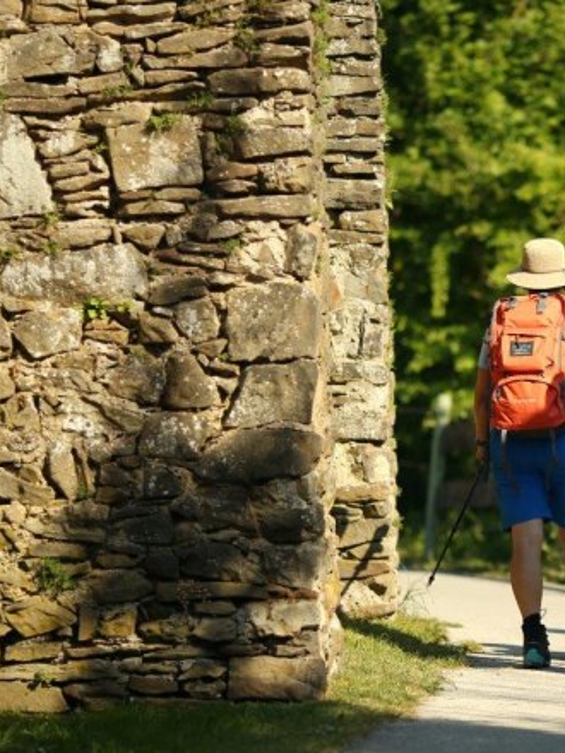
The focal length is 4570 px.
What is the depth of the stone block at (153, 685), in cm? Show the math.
Edge pixels: (128, 684), (178, 686)
Real span ≈ 18.3 cm
Apparent span = √((178 - 128)² + (686 - 684)²) = 50 px
Distance from the camera = focal length × real span / apparent span = 4570 × 18.3 / 50 = 1672.6 cm
